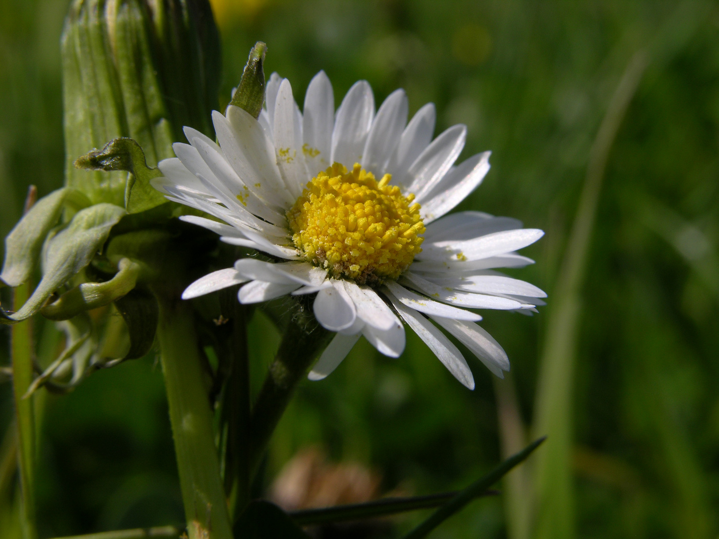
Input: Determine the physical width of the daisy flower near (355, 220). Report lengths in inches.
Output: 0.9
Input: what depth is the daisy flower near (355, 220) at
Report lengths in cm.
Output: 5.5
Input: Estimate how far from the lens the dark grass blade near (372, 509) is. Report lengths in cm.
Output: 5.1
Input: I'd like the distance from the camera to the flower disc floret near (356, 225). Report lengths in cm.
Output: 5.5
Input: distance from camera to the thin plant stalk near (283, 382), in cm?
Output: 5.0
